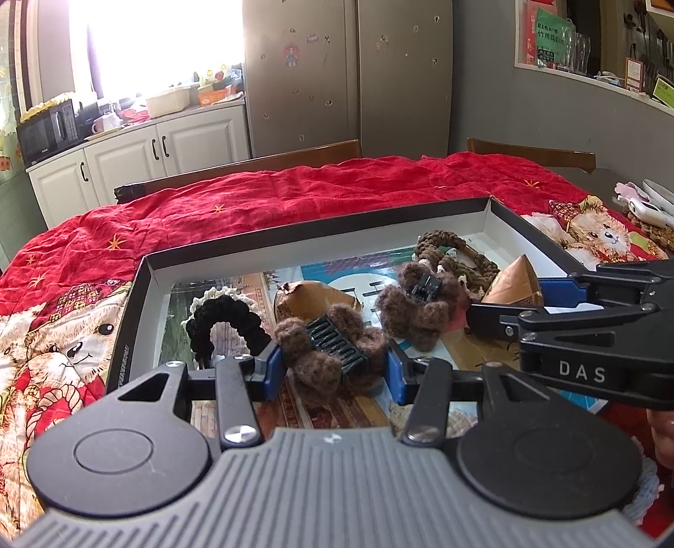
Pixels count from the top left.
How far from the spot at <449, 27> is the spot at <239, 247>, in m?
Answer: About 1.443 m
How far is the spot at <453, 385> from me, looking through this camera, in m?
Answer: About 0.089 m
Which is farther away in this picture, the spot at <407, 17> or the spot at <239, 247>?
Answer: The spot at <407, 17>
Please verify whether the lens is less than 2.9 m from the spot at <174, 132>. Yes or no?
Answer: Yes
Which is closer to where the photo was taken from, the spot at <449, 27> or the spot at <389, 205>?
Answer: The spot at <389, 205>
